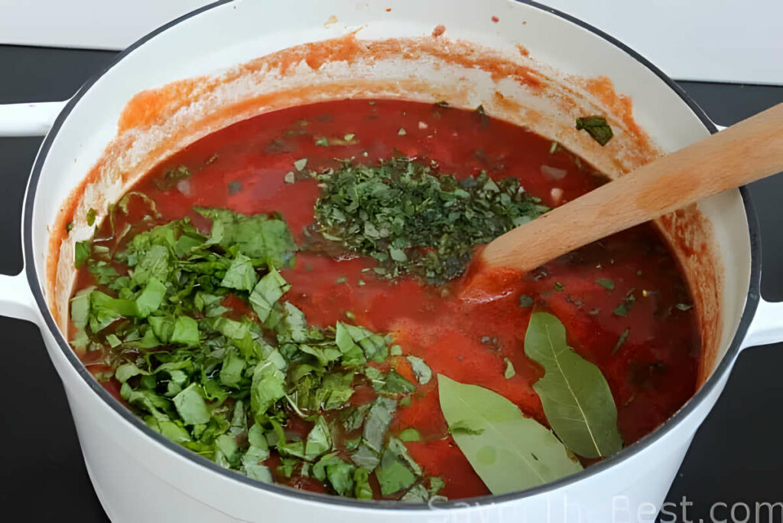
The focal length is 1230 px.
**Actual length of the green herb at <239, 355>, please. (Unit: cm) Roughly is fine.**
14 centimetres

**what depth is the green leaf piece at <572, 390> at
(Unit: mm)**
407 millimetres

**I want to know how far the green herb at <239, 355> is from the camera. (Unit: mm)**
399 millimetres

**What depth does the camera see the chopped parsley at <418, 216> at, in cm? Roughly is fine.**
46 centimetres

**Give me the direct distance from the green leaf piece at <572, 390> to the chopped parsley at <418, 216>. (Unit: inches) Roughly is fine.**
4 inches

